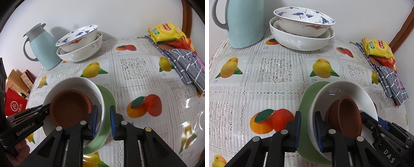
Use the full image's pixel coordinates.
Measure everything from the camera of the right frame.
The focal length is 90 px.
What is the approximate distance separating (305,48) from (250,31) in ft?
0.55

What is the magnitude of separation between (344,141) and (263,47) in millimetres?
280

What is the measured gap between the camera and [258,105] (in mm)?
148

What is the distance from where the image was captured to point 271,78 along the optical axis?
0.606 feet

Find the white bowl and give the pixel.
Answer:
[347,93]

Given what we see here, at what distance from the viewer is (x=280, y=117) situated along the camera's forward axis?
0.15 metres

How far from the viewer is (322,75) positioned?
0.22 metres

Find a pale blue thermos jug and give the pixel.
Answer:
[246,17]

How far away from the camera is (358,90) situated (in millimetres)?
140

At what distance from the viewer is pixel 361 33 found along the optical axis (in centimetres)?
40.9

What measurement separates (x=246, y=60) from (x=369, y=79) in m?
0.40

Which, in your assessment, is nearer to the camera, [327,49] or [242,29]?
[242,29]

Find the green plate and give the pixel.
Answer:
(304, 121)

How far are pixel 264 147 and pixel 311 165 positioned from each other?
0.12 meters

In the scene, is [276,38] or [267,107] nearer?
[267,107]

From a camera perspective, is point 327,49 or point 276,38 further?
point 327,49

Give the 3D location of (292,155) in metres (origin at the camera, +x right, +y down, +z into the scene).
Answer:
(-0.031, 0.121, 0.121)

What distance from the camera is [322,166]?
120mm

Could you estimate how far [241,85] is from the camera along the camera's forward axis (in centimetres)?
15.5

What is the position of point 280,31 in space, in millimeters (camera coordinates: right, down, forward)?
(-66, -116, 176)
